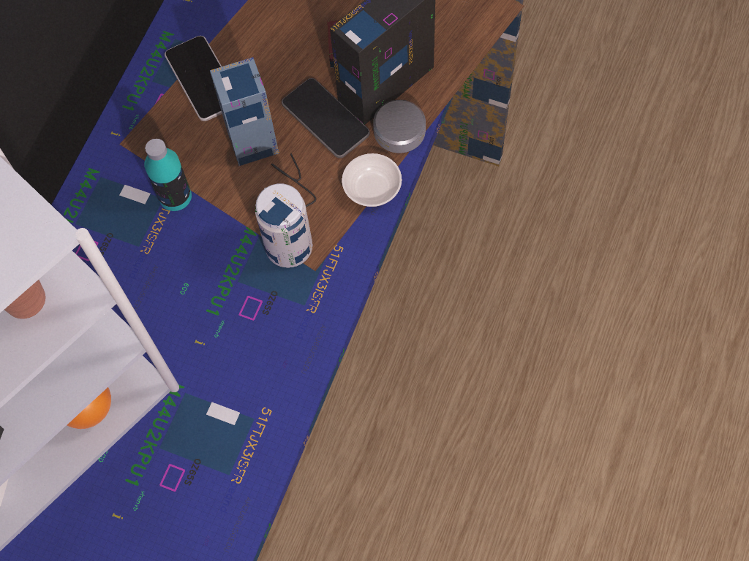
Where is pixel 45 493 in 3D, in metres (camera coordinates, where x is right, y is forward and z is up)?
(-0.476, 1.721, -0.309)

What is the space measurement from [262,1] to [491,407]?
112.2 cm

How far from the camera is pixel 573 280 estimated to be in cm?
284.4

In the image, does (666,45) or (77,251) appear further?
(666,45)

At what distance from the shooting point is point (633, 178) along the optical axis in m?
2.946

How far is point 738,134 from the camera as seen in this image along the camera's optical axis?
9.797ft

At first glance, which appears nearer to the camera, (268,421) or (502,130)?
(268,421)

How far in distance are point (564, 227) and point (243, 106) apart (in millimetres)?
1302

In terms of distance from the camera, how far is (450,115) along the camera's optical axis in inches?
111.66

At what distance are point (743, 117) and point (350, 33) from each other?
1.561 meters

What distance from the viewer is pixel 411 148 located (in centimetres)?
192.7

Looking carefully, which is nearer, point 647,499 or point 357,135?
point 357,135

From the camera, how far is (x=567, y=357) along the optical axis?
9.082ft

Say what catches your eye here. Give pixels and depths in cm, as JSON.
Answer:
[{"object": "box", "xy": [382, 52], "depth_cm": 181.9}]

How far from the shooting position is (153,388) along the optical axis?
5.834 ft

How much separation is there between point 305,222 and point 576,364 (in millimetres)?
1182

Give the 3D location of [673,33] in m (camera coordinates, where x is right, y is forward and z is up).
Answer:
(0.781, 3.109, 0.646)

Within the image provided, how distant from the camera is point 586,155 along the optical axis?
9.764ft
